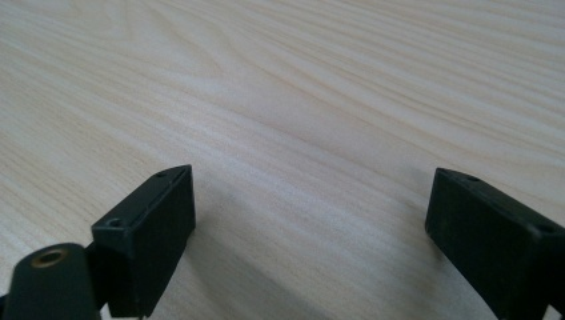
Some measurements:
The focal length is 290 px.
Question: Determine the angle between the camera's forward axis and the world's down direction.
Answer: 28°

